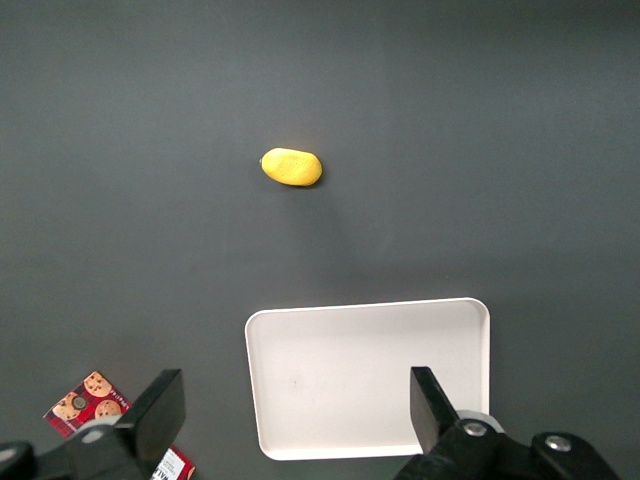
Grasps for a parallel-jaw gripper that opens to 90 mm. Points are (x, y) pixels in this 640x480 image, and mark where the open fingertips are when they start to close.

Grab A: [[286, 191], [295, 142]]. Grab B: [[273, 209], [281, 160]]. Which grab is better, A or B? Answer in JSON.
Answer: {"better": "A", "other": "finger_hits_object"}

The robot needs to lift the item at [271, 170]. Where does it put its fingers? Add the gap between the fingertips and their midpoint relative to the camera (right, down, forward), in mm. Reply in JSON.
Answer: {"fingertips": [[290, 190], [294, 143]], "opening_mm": 68, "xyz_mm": [-45, -114, 567]}

